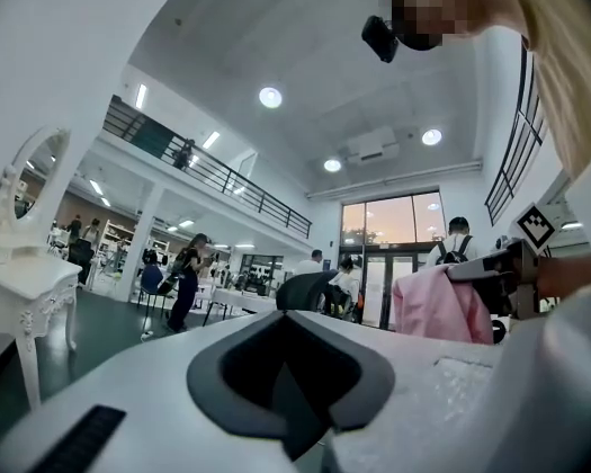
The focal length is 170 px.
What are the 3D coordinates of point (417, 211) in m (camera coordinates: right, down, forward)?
(4.402, -0.856, 5.459)

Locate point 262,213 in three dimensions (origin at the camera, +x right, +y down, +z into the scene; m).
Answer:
(-1.103, -0.778, 5.658)

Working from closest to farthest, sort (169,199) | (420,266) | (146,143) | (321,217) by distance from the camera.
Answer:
(146,143)
(169,199)
(420,266)
(321,217)

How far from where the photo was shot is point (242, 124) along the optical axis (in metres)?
5.01

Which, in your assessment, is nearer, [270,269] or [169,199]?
[169,199]

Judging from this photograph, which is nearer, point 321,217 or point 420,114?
point 420,114

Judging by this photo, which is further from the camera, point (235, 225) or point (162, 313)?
point (235, 225)

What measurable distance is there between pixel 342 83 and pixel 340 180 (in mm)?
4134

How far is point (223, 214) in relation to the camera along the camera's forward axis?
13.698 feet

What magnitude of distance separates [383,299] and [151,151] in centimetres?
805.0

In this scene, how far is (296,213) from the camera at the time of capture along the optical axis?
687.9 centimetres

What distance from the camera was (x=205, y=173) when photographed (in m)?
4.49

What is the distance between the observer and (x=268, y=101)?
3.53 meters

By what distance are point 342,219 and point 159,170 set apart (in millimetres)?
6576

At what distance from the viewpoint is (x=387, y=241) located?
5.86m

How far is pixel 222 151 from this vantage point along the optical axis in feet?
21.64

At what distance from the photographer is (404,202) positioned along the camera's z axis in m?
5.80

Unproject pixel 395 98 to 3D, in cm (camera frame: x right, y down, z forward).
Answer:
(300.6, -396.3, 372.8)

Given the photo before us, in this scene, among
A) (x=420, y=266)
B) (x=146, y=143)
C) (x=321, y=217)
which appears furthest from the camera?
(x=321, y=217)

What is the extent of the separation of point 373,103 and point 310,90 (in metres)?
1.94

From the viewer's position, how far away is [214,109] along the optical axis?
4.29 metres

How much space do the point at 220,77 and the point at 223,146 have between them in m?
3.02

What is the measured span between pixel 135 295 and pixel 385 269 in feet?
24.25
